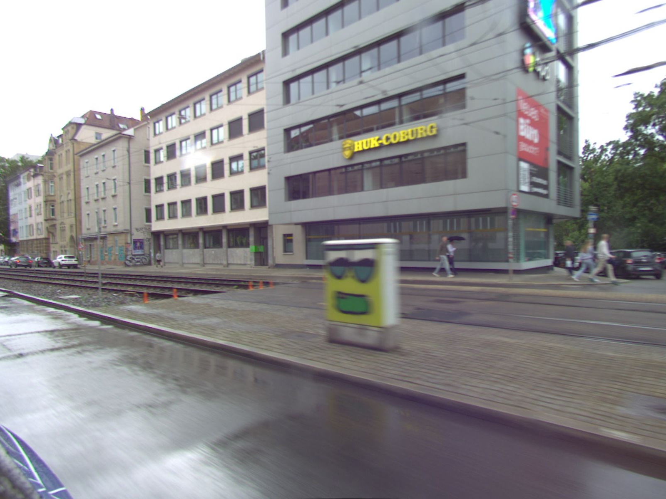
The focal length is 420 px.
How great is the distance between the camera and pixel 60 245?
65.5m

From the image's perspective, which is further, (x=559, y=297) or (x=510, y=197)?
(x=510, y=197)

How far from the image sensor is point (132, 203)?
4918 cm

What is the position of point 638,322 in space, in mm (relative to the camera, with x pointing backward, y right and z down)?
(-6400, 4867, 1124)

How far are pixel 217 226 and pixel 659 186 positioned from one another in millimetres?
45095

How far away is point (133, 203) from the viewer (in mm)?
49255

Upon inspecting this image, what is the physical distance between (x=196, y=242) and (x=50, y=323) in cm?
3362

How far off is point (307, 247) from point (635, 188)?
34368mm

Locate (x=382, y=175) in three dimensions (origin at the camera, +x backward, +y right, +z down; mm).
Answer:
(-24118, 2895, -4183)

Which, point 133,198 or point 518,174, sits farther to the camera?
point 133,198

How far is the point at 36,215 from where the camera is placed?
75.8 meters

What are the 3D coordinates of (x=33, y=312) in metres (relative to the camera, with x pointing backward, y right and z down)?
(-9.69, -6.71, 1.38)

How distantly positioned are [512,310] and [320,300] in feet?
14.1

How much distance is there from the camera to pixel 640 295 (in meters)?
10.00

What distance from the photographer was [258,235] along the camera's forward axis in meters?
34.5

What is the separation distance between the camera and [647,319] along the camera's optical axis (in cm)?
659

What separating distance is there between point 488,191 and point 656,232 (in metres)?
37.6

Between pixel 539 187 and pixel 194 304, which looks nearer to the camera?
pixel 194 304

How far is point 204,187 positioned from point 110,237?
19.0 meters

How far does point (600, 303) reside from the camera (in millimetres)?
8774

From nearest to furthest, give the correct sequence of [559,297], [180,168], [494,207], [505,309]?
[505,309] < [559,297] < [494,207] < [180,168]

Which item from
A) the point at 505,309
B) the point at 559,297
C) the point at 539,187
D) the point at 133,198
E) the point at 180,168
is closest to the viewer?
the point at 505,309

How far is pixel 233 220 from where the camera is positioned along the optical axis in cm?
3645
